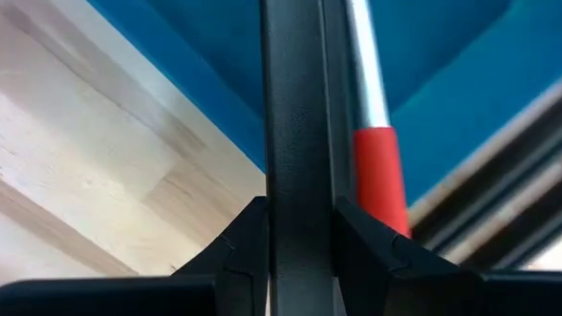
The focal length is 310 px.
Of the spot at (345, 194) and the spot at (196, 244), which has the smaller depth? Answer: The spot at (345, 194).
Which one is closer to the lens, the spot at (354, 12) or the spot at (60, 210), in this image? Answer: The spot at (354, 12).
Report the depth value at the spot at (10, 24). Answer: Approximately 6.4 inches.
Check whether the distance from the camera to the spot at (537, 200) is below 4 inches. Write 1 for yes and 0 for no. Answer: 0
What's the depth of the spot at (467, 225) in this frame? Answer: Approximately 8.3 inches.
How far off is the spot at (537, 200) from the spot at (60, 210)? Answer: Approximately 12.9 inches.
